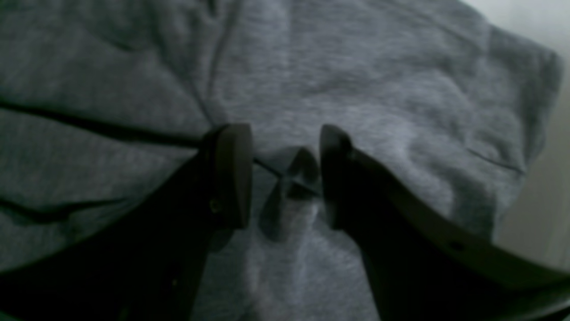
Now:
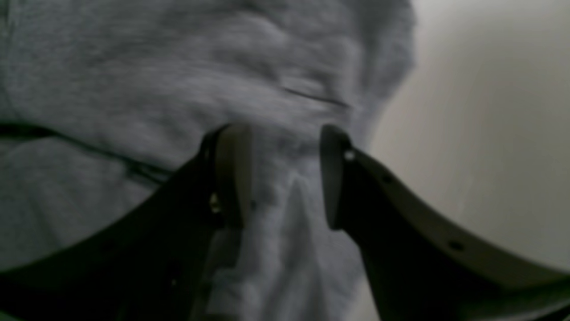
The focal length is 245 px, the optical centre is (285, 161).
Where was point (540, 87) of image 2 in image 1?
[568, 156]
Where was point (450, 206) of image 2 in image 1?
hidden
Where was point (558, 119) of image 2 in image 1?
out of view
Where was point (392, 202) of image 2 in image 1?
on the gripper
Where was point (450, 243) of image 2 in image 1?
on the gripper
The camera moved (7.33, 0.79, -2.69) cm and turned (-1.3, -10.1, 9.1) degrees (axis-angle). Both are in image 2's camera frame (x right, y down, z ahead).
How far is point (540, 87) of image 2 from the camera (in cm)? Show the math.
Same point in image 1: (568, 156)
Lens distortion: too large to triangulate
Depth ≈ 18.5 cm
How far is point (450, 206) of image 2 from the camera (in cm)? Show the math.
Same point in image 1: hidden, so can't triangulate
Depth ≈ 18.6 cm
